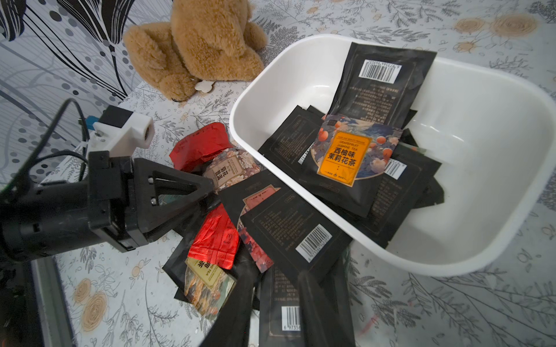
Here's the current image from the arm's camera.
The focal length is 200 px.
If the robot picked up the black sachet at [284, 318] and set it down at the brown plush toy at [198, 45], would the object move farther from the camera or closer to the camera? Farther.
Which way must the brown plush toy at [198, 45] move to reach the black sachet at [284, 318], left or right? Right.
Which side of the image would the storage box at [496, 186] move toward on its way to the brown plush toy at [198, 45], the left or the right? Left.
From the camera's view, compared with the orange-labelled packet at [342, 159], is the storage box at [496, 186] right or left? Right.
Which way do you shift the gripper sideways to widen the gap between it and the loose tea bags at [294, 234]? Left.
Camera-relative depth: does the brown plush toy at [198, 45] move closer or farther to get to the loose tea bags at [294, 234]? Closer.
If the orange-labelled packet at [342, 159] were slid to the black sachet at [284, 318], which way would it move in the image, down or up? Down.
